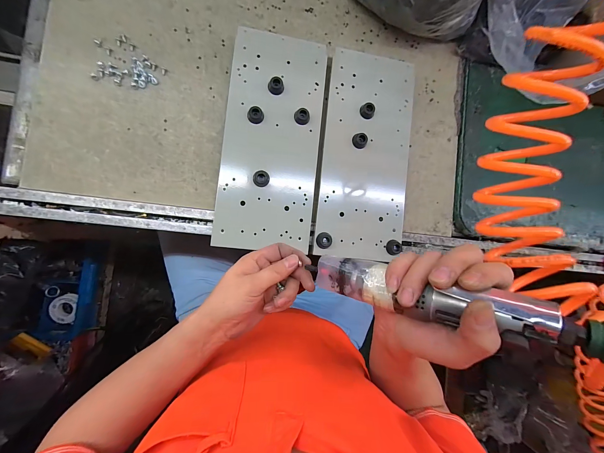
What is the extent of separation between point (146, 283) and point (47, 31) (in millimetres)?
873

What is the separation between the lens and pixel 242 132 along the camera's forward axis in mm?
394

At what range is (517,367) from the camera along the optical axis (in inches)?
35.54

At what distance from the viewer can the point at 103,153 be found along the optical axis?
38.8 cm

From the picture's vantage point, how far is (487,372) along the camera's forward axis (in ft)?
3.038

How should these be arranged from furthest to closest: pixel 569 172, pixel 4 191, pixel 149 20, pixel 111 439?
pixel 569 172 → pixel 149 20 → pixel 4 191 → pixel 111 439

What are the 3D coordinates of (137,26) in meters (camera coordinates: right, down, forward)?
(-0.260, -0.317, 0.403)

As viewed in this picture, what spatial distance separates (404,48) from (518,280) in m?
0.447

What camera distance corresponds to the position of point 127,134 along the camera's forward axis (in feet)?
1.292

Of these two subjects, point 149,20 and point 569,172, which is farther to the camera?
point 569,172

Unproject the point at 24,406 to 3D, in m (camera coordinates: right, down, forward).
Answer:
(-0.736, 0.477, 0.674)

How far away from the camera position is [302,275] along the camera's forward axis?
1.016 feet

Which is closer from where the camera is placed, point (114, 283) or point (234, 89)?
point (234, 89)

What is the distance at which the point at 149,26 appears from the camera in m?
0.406

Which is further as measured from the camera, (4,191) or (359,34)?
(359,34)

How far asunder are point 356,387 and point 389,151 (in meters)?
0.354

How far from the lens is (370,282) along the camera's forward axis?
0.238 metres

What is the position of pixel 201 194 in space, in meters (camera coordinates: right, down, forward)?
(-0.161, -0.051, 0.408)

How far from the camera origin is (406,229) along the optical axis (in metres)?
0.460

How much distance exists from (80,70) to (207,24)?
0.683ft

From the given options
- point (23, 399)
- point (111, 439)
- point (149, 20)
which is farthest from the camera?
point (23, 399)

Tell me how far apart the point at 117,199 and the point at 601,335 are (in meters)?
0.534

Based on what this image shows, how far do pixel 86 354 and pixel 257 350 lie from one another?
26.58 inches
